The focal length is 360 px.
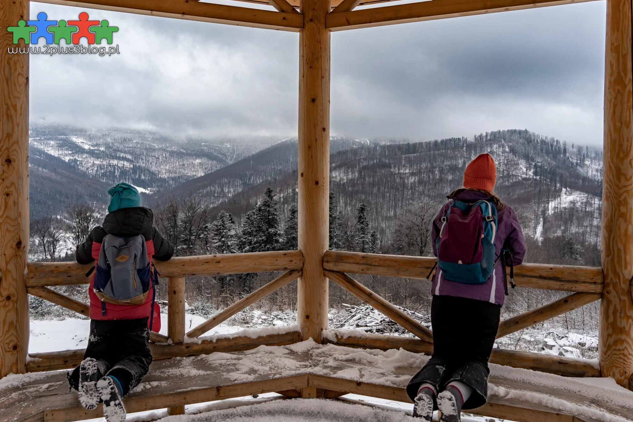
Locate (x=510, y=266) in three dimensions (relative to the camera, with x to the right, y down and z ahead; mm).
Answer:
(1255, 362, 2355)

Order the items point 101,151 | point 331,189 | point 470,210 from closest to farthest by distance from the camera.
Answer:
point 470,210 → point 101,151 → point 331,189

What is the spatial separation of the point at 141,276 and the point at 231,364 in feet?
3.10

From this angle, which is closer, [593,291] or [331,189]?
[593,291]

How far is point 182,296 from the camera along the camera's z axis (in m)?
2.84

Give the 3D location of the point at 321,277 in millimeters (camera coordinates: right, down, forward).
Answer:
(41, 574, 3142)

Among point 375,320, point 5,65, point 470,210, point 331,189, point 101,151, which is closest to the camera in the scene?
point 470,210

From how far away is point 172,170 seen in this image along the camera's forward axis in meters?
3.92

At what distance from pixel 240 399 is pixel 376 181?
3112 mm

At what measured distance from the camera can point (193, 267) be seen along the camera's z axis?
9.17 feet

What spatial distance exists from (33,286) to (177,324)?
3.32 ft

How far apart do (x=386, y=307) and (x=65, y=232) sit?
9.49 feet

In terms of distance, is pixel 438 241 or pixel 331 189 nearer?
pixel 438 241

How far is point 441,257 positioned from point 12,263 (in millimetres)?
2835

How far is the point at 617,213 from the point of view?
7.91 ft

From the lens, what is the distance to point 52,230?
3.13 meters

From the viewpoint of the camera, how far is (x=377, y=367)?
8.52ft

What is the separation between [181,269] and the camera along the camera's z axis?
2.76 m

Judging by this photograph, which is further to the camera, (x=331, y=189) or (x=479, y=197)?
(x=331, y=189)

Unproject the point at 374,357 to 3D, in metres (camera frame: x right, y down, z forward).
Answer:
(0.44, 1.09, 2.71)

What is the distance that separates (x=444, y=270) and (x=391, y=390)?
0.83m

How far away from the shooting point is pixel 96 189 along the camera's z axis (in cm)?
321

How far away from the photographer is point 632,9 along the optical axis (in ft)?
7.74
